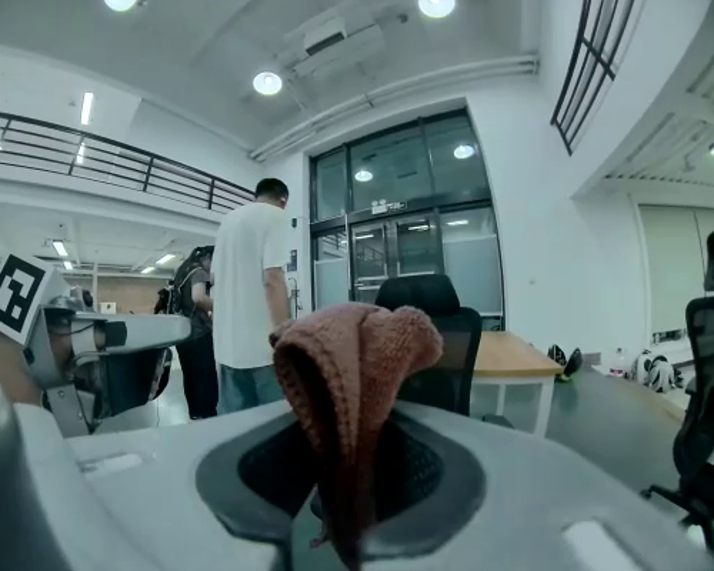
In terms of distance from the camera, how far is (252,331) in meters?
0.849

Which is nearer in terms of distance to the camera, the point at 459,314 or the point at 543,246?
the point at 459,314

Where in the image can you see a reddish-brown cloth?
[352,364]

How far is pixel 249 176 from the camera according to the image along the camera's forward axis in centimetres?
447.0

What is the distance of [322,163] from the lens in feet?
15.067

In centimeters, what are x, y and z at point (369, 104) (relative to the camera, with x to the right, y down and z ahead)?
(26.1, -339.1, 342.3)

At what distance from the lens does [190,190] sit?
3282 millimetres

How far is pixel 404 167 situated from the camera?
12.300ft

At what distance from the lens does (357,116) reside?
12.289 feet

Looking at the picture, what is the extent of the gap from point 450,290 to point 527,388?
84.88 inches

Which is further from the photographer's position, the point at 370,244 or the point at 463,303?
the point at 370,244

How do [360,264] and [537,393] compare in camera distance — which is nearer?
[537,393]

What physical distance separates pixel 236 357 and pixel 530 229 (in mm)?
3616

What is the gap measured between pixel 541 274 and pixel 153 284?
9.815 metres

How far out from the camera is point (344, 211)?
420.1cm

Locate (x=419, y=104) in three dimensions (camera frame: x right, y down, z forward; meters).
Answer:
(1.148, -3.261, 3.233)

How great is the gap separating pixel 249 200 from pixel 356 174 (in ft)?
8.098

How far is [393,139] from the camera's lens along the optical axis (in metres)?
3.851
